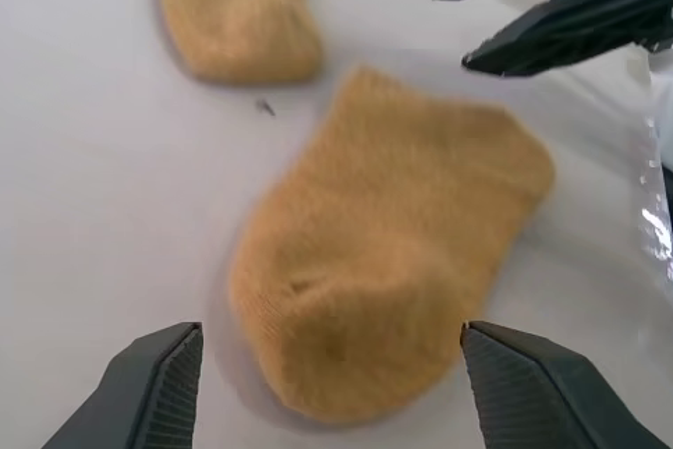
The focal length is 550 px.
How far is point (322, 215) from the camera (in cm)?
17.4
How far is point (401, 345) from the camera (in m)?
0.145
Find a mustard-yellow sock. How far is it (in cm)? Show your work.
Location: (375, 248)
Endpoints: (271, 190), (481, 304)
Span in pixels = √((481 - 271)² + (304 - 190)²) = 239 px
True span ≈ 7.7 cm
Distance = focal length × true span / span in pixels = 550 × 7.7 / 239 = 17.7 cm
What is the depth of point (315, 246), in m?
0.164
